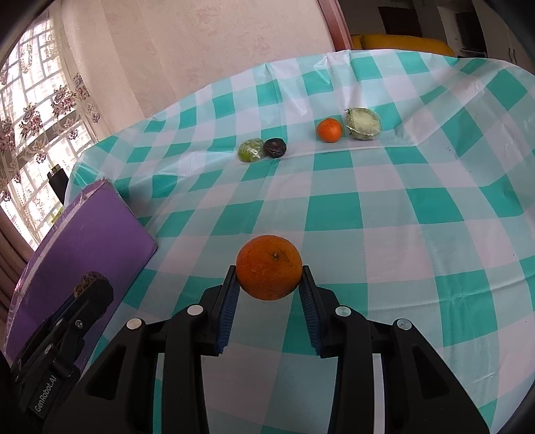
The width across the orange near <268, 262> works out to 1.4 inches.
Out of the dark fruit near <274, 147> and the orange near <268, 262>, closest to the camera is the orange.
